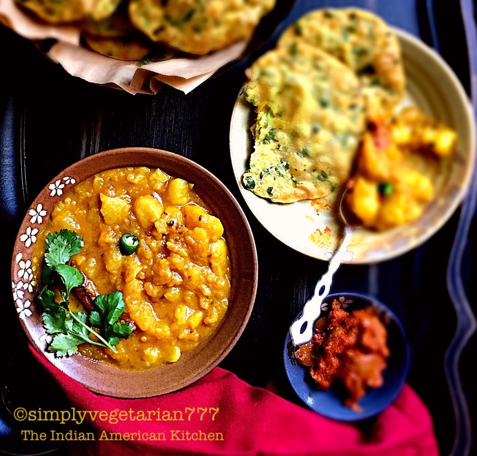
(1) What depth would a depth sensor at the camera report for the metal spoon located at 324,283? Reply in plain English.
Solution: 51.2 cm, roughly.
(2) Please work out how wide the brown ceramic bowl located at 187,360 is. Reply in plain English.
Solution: Something like 17.6 cm.
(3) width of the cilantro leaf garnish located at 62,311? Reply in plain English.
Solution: Somewhere near 5.8 cm.
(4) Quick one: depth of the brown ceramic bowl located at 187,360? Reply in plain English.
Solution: It's about 53.1 cm away.
